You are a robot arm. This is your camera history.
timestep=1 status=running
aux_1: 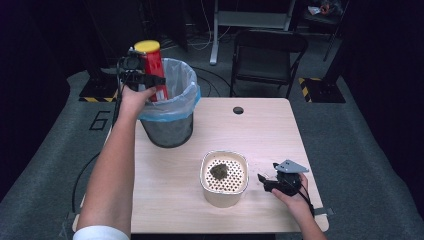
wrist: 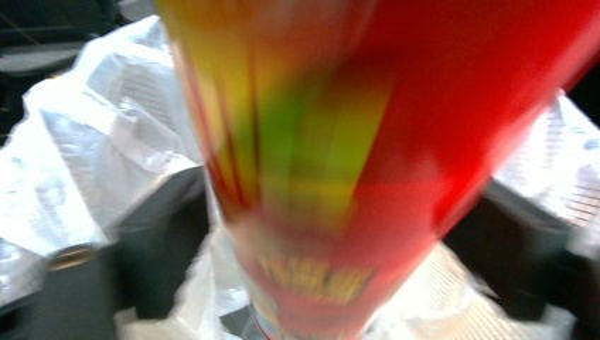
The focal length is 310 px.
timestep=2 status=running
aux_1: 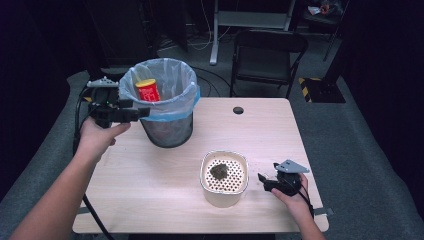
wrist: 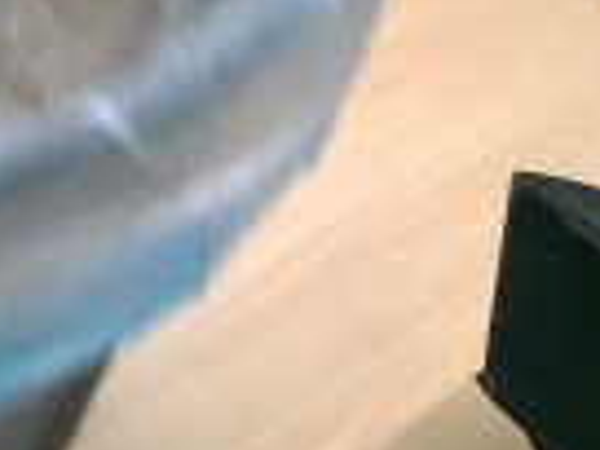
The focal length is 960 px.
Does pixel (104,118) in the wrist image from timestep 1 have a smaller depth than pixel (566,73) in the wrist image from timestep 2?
Yes
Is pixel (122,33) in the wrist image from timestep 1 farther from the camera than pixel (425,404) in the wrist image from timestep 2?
No
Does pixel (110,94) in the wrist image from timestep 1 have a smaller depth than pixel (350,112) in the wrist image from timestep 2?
Yes
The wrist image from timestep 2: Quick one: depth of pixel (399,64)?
59.3 cm
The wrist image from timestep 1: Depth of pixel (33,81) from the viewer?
117.5 cm
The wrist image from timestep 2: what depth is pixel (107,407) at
40.9 cm
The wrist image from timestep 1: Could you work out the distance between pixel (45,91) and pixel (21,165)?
2.8 cm
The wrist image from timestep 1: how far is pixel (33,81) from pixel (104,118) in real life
144.8 cm
